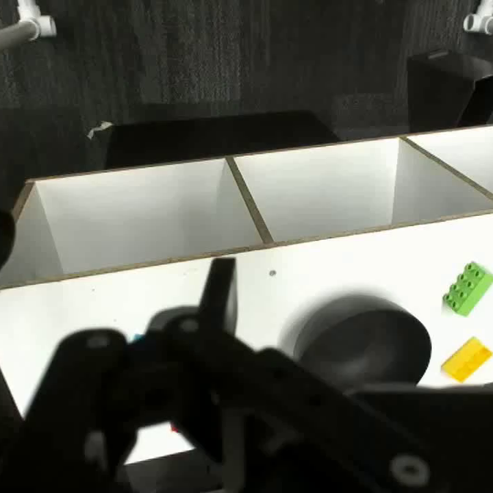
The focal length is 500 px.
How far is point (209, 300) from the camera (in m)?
0.128
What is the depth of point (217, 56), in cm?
127.6
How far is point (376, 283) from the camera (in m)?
0.637
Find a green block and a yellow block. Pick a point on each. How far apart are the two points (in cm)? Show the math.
Green block: at (476, 279), depth ≈ 66.7 cm
Yellow block: at (472, 355), depth ≈ 74.1 cm
Gap in the image plane ≈ 11.8 cm
Depth gap = 74.1 − 66.7 = 7.4 cm
Distance = √(gap in the image plane² + depth gap²) = √(11.8² + 7.4²) = 13.9 cm
